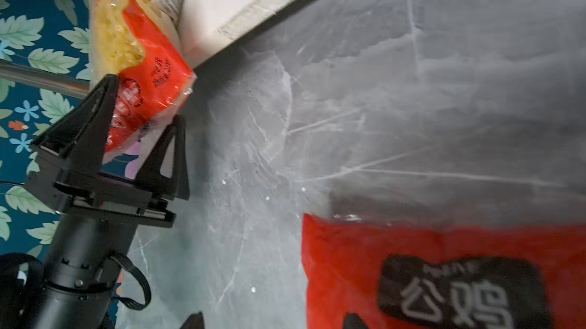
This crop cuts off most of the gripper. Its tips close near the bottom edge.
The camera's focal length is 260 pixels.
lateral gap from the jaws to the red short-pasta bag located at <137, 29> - Left: 9.4 centimetres
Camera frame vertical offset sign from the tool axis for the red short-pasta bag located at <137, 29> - Up
